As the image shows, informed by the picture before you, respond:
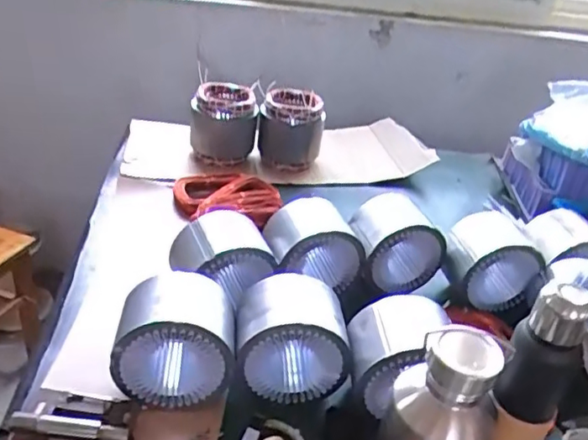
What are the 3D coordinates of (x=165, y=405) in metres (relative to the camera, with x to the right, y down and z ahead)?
(-0.170, 0.246, 0.771)

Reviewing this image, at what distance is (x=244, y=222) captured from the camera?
894 millimetres

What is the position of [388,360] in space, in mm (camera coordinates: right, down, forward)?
(120, 179, 740)

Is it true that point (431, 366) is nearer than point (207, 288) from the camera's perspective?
Yes

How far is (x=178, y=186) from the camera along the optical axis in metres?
1.187

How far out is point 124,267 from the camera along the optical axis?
3.324ft

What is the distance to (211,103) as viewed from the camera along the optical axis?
1301 mm

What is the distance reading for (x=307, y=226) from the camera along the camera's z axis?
1004mm

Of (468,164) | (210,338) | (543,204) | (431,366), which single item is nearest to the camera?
(431,366)

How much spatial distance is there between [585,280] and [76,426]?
0.705 m

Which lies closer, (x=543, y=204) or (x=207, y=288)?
(x=207, y=288)

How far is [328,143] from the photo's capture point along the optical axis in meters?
1.609

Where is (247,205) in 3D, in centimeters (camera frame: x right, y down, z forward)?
(-9.3, -2.9, 116.5)

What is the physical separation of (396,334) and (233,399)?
0.783 ft

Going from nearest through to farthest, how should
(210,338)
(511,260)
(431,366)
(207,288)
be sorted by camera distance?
(431,366), (210,338), (207,288), (511,260)

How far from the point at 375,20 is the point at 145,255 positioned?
1.184 meters

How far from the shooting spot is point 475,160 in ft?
5.371

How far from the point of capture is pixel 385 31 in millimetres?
1853

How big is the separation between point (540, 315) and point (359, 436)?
0.911ft

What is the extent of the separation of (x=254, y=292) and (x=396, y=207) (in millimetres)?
404

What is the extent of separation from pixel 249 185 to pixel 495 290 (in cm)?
53.3

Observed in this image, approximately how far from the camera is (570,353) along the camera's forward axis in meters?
0.646

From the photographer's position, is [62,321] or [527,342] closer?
[527,342]
